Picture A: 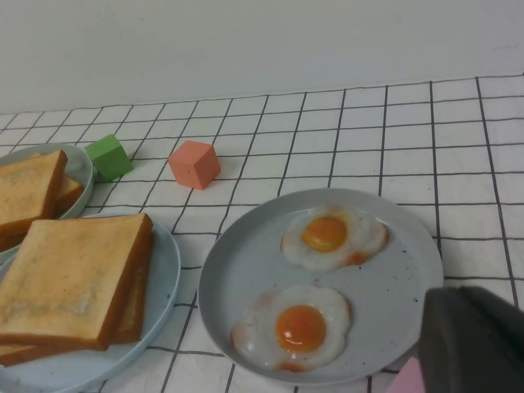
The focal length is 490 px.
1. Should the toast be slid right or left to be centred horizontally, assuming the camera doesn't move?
Right.
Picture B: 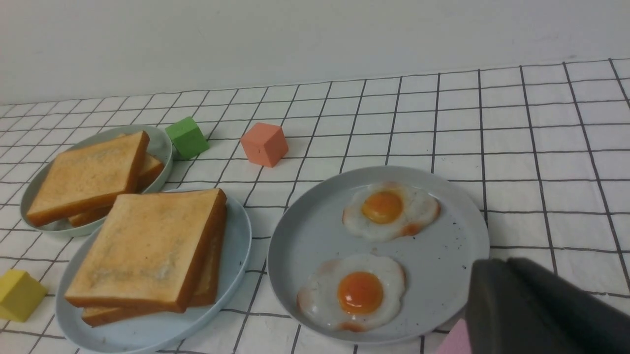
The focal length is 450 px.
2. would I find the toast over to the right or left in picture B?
Left.
